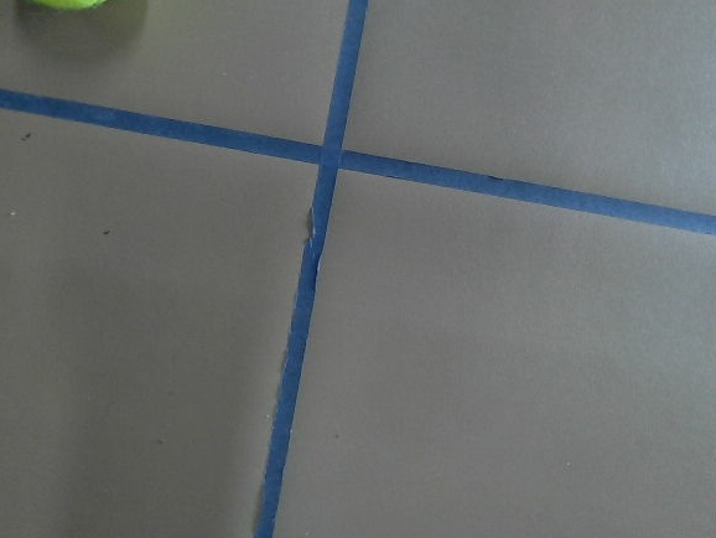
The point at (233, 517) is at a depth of 31.0 cm.
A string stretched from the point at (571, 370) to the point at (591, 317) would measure 3.0 cm.
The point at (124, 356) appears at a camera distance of 30.4 cm.
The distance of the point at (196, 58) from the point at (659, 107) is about 24.8 cm.
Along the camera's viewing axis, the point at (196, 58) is 29.9 cm out.
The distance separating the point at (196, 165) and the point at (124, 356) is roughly 10.9 cm.
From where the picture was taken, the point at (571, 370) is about 31.4 cm away.
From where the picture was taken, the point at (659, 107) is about 30.9 cm away.
